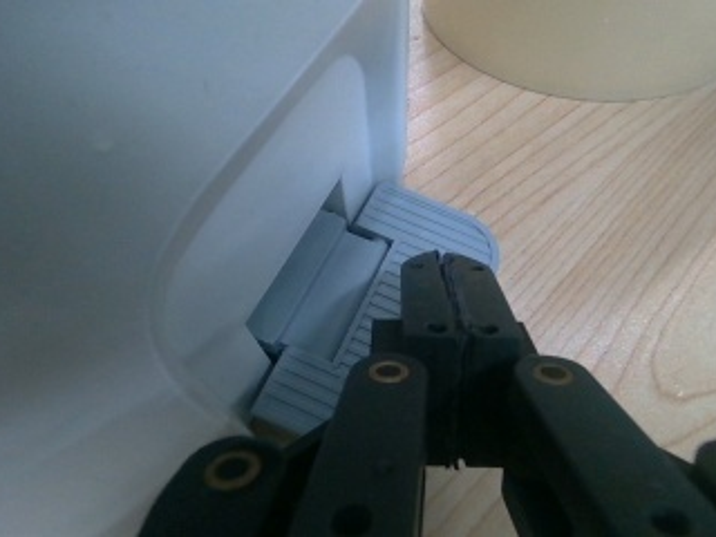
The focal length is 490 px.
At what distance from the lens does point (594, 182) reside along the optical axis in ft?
0.477

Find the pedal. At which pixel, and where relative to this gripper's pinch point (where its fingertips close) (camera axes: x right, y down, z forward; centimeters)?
(410, 231), offset (-0.4, -1.7, 1.6)

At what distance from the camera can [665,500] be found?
0.149ft

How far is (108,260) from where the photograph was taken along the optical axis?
0.158ft

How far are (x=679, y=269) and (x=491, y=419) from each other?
0.087m

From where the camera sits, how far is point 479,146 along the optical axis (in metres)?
0.157

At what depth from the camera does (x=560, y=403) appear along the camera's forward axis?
6.2 cm

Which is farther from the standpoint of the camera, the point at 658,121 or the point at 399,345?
the point at 658,121

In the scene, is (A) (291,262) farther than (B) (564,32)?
No

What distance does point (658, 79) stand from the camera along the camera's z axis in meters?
0.152

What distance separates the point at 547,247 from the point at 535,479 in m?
0.084

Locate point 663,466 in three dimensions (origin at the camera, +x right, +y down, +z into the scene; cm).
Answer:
(3.3, 2.1, 5.0)

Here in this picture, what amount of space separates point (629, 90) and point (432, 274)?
11.7 cm

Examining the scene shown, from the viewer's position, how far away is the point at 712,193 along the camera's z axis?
13.8 centimetres

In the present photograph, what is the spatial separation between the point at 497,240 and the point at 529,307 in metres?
0.022

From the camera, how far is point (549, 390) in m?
0.064

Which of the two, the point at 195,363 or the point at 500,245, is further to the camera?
the point at 500,245

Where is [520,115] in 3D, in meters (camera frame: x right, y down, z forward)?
(0.056, -0.053, 0.163)
